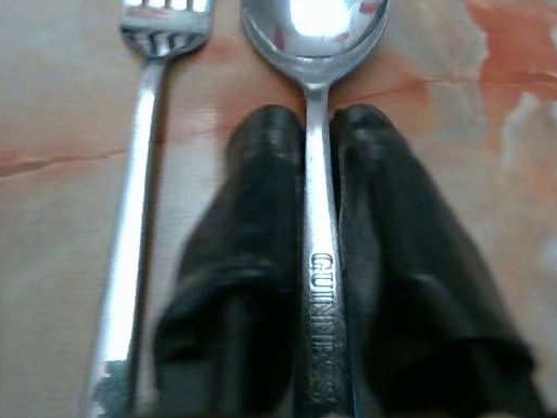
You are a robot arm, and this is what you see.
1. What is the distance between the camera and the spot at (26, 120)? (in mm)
99 millimeters, roughly.
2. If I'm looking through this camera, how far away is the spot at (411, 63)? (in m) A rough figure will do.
Roughly 0.12 meters.
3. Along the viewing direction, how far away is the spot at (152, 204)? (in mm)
Maybe 92 millimeters.
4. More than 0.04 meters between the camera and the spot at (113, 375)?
yes
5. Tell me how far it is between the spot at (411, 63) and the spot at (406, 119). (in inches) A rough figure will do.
About 1 inch, straight-line.
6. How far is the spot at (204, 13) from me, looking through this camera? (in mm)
117 millimeters or so.
